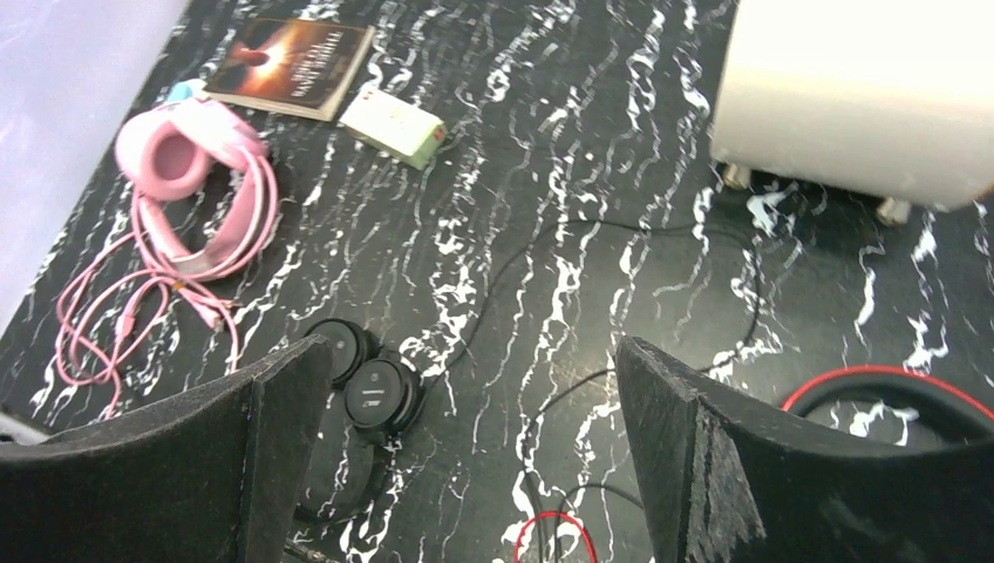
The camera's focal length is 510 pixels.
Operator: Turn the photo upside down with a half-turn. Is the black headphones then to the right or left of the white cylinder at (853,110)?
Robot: right
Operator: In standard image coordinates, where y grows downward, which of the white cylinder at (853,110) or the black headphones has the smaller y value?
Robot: the white cylinder
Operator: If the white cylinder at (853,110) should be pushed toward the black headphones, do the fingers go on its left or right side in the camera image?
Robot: right
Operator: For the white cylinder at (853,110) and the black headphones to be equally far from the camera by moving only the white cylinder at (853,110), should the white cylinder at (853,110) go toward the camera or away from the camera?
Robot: away from the camera
